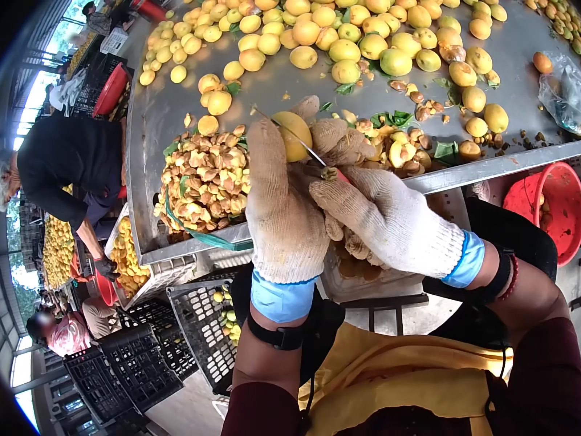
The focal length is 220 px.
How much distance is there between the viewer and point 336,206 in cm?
16.4

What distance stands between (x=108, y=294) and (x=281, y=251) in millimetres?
1596

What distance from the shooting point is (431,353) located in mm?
248

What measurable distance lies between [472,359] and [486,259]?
0.225 metres

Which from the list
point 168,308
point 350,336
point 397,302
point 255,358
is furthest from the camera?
point 168,308

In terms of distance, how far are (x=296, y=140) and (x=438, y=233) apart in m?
0.135

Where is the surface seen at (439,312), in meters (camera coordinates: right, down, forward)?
(0.538, 0.349, 0.631)

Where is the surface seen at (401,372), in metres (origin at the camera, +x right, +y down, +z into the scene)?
(0.165, 0.240, 0.252)

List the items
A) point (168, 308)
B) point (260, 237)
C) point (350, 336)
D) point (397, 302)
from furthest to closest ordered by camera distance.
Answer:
point (168, 308) > point (397, 302) > point (350, 336) > point (260, 237)

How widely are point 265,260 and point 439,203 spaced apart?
0.514 m

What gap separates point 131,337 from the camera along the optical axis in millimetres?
671

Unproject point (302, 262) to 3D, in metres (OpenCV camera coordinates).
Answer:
(0.010, 0.038, 0.188)

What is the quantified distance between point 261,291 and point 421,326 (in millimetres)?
762

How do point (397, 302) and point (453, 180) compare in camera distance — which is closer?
point (453, 180)

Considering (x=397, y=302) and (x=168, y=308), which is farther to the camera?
(x=168, y=308)

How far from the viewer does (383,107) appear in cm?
31.0

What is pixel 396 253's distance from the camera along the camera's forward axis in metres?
0.157

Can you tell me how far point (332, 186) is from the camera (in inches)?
6.31

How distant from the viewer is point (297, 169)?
0.197 meters

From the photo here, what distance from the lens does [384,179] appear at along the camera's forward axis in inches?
6.53

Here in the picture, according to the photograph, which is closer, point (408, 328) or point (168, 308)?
point (408, 328)

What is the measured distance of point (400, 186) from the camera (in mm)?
164

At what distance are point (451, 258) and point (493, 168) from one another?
0.611 ft
